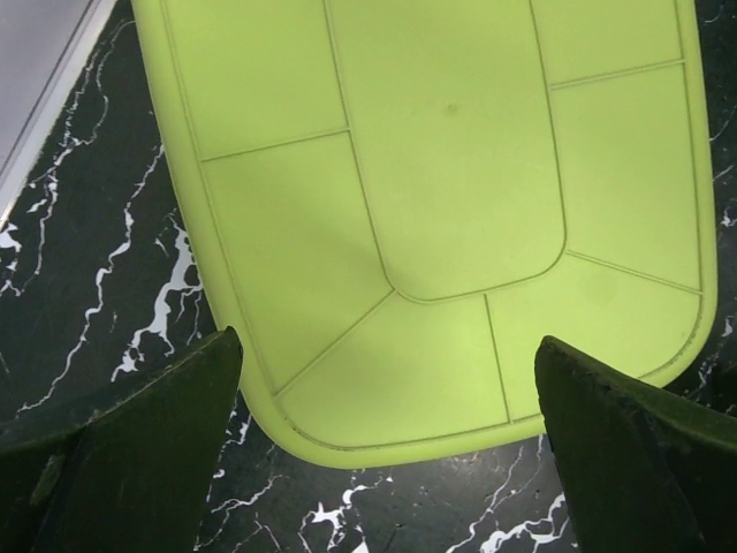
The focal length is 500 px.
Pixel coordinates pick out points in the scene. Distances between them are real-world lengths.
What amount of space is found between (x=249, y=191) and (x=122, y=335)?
0.500 ft

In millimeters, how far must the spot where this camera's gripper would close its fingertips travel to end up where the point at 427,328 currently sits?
71

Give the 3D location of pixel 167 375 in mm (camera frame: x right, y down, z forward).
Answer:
(-42, 21, 107)

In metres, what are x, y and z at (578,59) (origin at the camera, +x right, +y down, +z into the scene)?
(0.090, -0.093, 0.207)

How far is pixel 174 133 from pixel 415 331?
12.5 centimetres

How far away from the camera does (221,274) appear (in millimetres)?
203

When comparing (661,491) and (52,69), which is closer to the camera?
(661,491)

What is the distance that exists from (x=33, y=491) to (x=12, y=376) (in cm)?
28.2

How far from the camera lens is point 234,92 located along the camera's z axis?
0.194m

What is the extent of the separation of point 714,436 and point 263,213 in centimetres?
16.8

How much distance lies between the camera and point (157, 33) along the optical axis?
0.188 m

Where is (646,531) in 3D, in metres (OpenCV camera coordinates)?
(0.047, 0.043, 0.081)

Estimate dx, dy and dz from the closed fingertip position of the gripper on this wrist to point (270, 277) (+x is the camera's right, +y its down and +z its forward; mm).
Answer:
(-45, -20, 57)

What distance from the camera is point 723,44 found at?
0.962 feet

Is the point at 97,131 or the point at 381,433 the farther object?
the point at 97,131

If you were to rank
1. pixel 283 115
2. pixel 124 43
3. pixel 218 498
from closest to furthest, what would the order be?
1. pixel 283 115
2. pixel 124 43
3. pixel 218 498

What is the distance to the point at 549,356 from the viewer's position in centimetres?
13.1

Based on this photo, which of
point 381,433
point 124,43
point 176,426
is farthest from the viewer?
point 124,43

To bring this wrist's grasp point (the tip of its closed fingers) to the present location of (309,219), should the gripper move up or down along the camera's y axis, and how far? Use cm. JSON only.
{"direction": "up", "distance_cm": 4.3}

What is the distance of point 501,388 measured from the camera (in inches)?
8.83

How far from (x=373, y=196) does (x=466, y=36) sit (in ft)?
0.247

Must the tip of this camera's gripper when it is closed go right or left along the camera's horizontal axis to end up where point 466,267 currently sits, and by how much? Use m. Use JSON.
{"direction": "right", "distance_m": 0.037}

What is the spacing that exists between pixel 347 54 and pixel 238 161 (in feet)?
0.197

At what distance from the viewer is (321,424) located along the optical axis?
0.225 meters

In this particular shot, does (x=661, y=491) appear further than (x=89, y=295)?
No

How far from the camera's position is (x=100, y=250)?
28.9 centimetres

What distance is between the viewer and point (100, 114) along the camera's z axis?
0.919 ft
